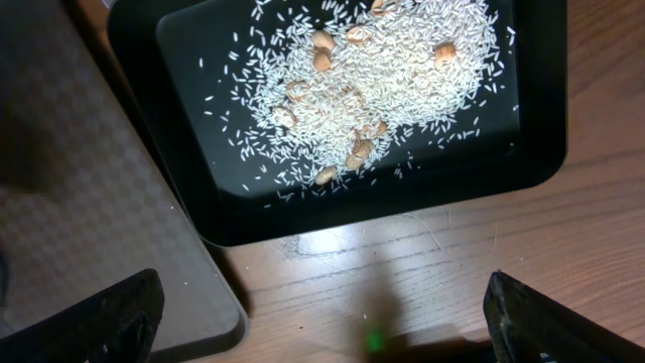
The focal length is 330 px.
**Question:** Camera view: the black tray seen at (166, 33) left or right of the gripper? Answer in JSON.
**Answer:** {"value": "left"}

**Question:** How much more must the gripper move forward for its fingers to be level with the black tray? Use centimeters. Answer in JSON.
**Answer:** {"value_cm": 19.1}

